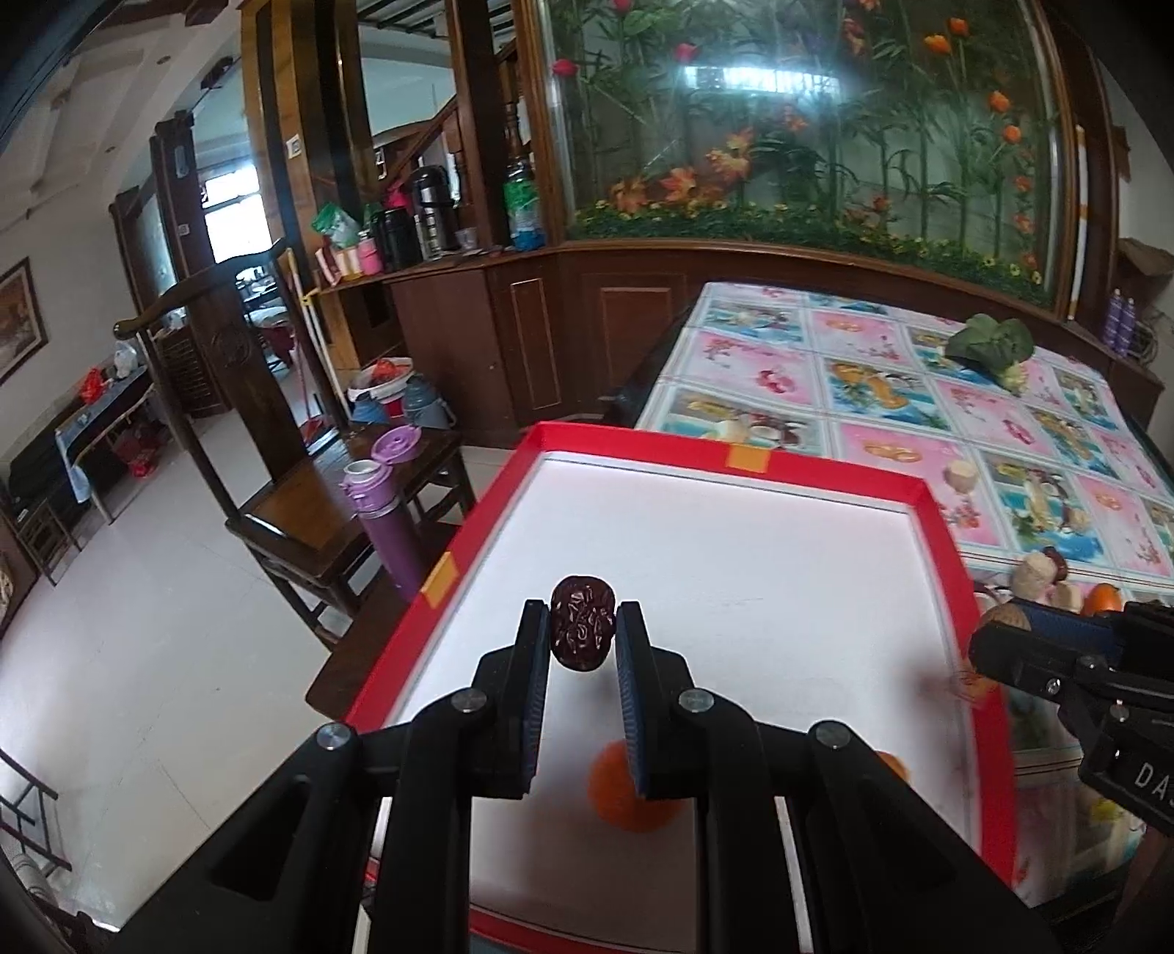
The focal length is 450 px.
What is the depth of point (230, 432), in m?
2.385
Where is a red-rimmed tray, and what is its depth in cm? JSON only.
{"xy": [813, 591], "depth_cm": 20.6}
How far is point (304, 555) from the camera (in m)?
0.662
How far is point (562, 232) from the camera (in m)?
1.307
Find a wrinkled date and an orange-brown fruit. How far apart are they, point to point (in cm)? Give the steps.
Wrinkled date: pixel (580, 601), depth ≈ 12.1 cm
Orange-brown fruit: pixel (613, 796), depth ≈ 11.9 cm
Gap in the image plane ≈ 6.6 cm
Depth gap = 12.1 - 11.9 = 0.2 cm
Straight-line distance = √(gap in the image plane² + depth gap²) = √(6.6² + 0.2²) = 6.6 cm
